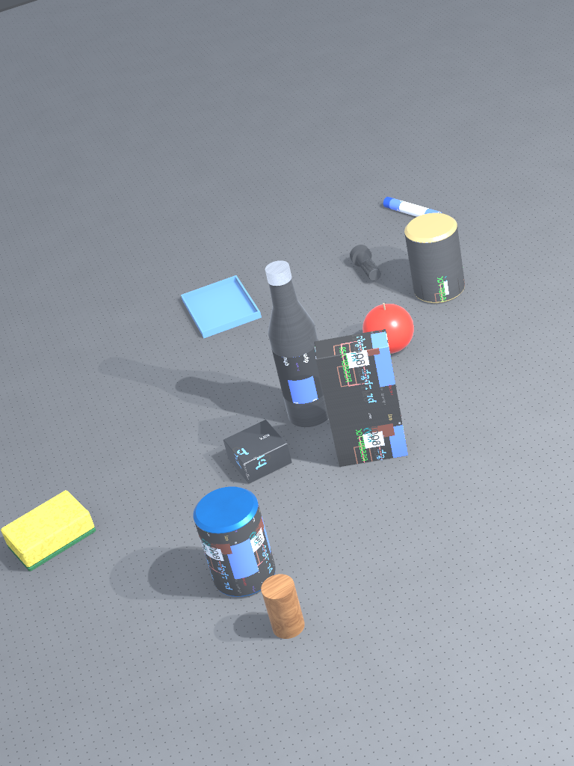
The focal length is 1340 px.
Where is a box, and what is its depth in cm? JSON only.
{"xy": [257, 451], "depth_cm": 168.3}
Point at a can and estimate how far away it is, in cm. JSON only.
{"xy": [234, 541], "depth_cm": 148.0}
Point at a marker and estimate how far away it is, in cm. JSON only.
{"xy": [406, 207], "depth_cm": 211.6}
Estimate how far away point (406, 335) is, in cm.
181.5
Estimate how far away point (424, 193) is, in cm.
216.9
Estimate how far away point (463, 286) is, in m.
1.924
